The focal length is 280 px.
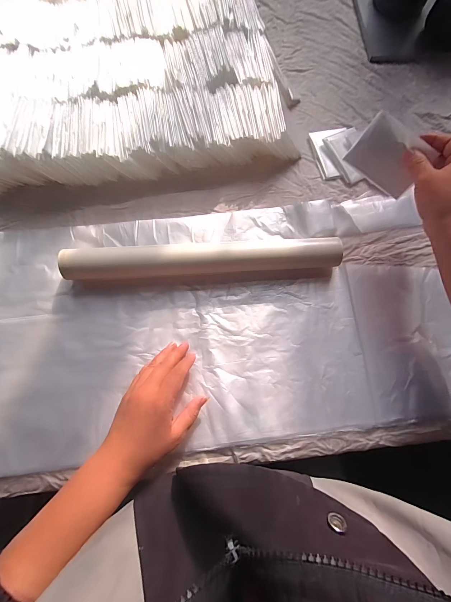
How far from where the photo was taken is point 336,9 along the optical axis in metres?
0.528

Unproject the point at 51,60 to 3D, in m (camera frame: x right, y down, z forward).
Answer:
(-0.245, -0.337, 0.399)

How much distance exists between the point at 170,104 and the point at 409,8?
492 millimetres

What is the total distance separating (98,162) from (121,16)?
233 millimetres

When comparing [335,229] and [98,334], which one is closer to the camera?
[98,334]

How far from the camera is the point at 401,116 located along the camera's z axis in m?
0.475

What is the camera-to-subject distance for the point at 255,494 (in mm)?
174

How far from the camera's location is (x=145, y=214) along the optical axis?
41.3cm

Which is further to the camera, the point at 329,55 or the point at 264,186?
the point at 329,55

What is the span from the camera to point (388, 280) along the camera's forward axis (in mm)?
400

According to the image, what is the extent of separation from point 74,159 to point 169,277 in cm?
19.7

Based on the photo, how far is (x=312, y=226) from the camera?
1.326ft

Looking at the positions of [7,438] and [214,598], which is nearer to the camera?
[214,598]

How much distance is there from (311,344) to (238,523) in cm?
24.5

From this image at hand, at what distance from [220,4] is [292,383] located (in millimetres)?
581

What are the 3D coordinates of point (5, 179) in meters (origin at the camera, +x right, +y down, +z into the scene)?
(-0.306, -0.168, 0.395)

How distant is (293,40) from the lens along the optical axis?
0.507 metres

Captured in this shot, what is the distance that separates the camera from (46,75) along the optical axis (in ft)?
1.294

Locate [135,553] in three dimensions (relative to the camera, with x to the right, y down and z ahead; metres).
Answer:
(-0.063, 0.177, 0.199)

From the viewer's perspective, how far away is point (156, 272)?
38.0 cm

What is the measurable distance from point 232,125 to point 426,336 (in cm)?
39.0

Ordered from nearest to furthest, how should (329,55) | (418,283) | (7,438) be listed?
1. (7,438)
2. (418,283)
3. (329,55)

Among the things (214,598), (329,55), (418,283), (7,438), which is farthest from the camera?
(329,55)
